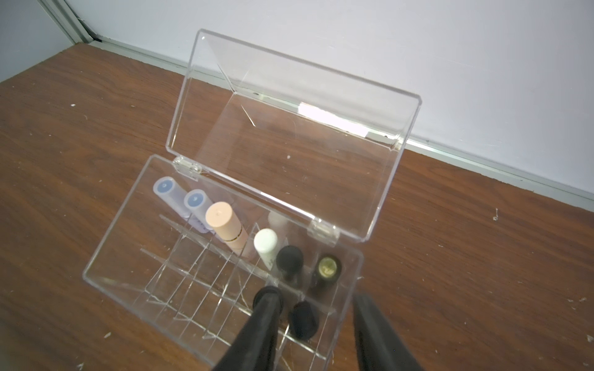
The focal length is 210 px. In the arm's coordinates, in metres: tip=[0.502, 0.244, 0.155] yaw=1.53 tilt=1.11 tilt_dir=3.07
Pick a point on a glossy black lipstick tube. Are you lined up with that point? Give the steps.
Glossy black lipstick tube: at (304, 321)
Going straight down, the gripper lands at: (302, 319)
Gap right in the image ≈ 0.002 m
Gap up in the image ≈ -0.002 m
Image right, in the arm's axes = (cos(yaw), sin(yaw)) = (cos(1.53), sin(1.53)) = (0.041, 0.999)
Image up, in the arm's axes = (-sin(yaw), cos(yaw)) = (-0.999, 0.041)
Move = gap right × image right + gap up × image up = 0.002 × (0.041, 0.999) + (-0.002) × (-0.999, 0.041) = (0.002, 0.002) m
New position = tip + move = (0.502, 0.244) + (0.002, 0.002) = (0.504, 0.246) m
Distance to move = √(0.002² + 0.002²) = 0.003 m
Lined up (within 0.02 m)? 0.003 < 0.02, so yes
